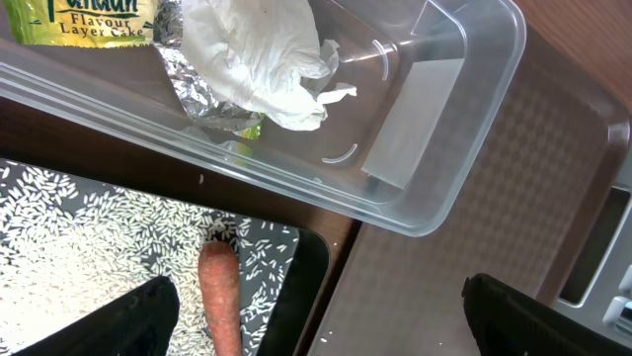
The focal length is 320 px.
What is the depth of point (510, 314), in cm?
7.0
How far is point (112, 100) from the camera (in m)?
0.19
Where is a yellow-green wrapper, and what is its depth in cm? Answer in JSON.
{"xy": [93, 24], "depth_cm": 17.1}
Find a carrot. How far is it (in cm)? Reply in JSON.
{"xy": [218, 263], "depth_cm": 21.1}
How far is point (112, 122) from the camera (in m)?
0.12
